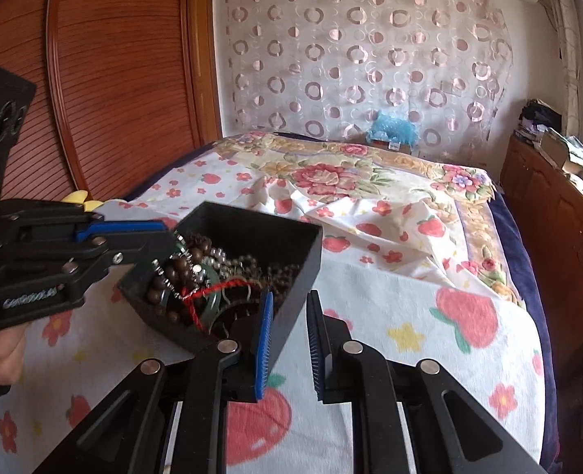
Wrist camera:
Depth of the spot at pixel (369, 282) from the viewer? Use mm.
Approx. 231 millimeters
Need depth of the spot at pixel (147, 125) from the camera. Use mm.
Approx. 894 millimeters
what's the gap in depth from the spot at pixel (452, 332) to the spot at pixel (293, 169)
Use mm.
Approx. 898 millimeters
